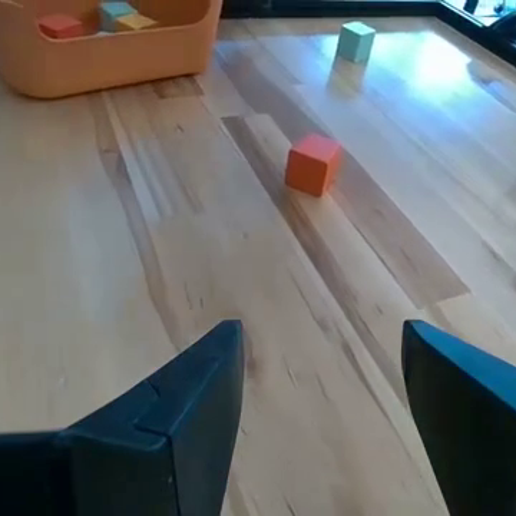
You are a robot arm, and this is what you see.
Prompt: width of the orange block at (314, 156)? Use a full sentence.
Response: The width across the orange block at (314, 156) works out to 1.4 inches.

Prompt: What is the depth value of the orange block at (314, 156)? Use a full sentence.
Response: Seen from the camera, the orange block at (314, 156) lies at a depth of 12.6 inches.

